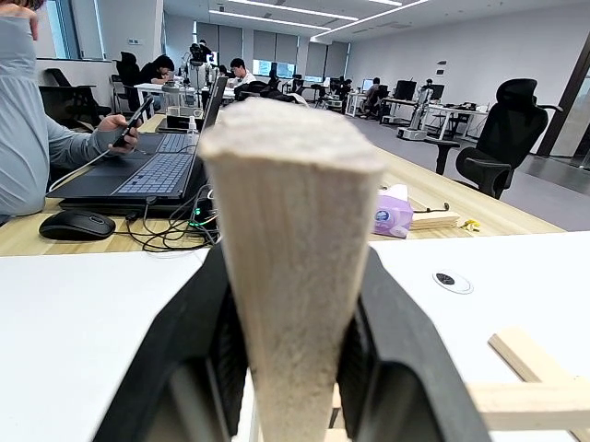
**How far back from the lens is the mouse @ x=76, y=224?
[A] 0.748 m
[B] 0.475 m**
B

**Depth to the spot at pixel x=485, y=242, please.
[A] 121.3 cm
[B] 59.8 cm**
B

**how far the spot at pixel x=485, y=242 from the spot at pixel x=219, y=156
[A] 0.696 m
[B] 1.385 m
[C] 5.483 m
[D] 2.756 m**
A

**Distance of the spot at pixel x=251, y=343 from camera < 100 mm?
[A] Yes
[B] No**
A

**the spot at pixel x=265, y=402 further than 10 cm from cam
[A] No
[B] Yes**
A

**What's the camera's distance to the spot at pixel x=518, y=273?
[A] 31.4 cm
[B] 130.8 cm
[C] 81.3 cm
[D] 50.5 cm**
D

